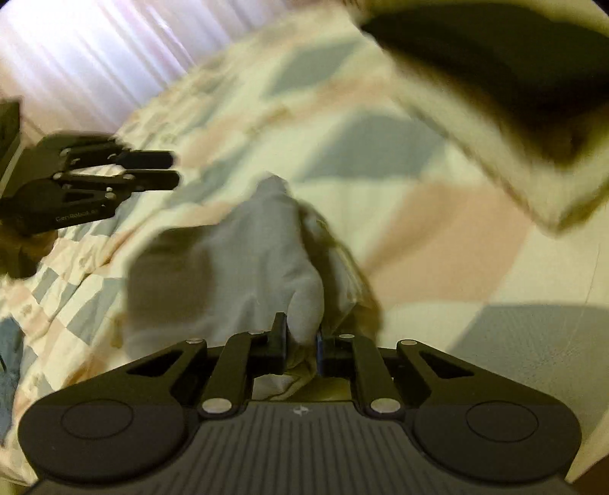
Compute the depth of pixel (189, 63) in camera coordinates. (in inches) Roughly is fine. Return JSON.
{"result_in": 54}
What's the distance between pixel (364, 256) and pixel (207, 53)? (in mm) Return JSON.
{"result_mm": 1826}
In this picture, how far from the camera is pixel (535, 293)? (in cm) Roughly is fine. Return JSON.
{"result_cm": 13}
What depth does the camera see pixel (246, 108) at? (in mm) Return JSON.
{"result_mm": 468}
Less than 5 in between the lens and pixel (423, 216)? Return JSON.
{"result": false}
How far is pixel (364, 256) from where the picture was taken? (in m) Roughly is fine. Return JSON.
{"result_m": 0.23}
